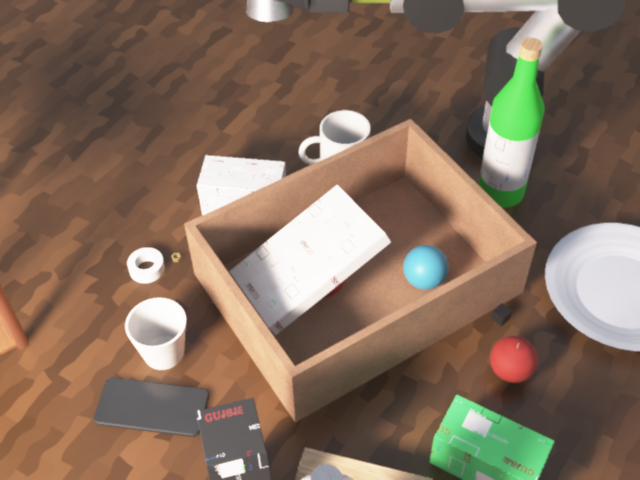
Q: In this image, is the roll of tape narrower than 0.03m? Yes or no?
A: no
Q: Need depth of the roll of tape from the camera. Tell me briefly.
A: 1.34m, roughly.
